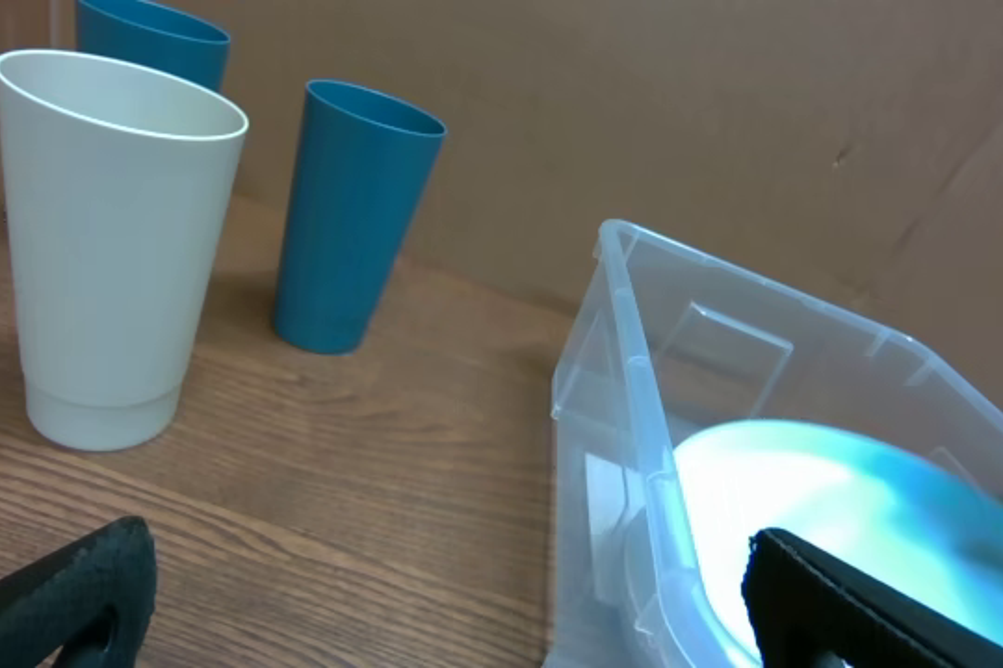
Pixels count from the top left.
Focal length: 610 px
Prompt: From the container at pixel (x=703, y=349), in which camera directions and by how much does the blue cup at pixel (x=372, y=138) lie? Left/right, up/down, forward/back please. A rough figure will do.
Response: left by 25 cm, then up by 12 cm, then back by 16 cm

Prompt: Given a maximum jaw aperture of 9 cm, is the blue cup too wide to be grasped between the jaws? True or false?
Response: false

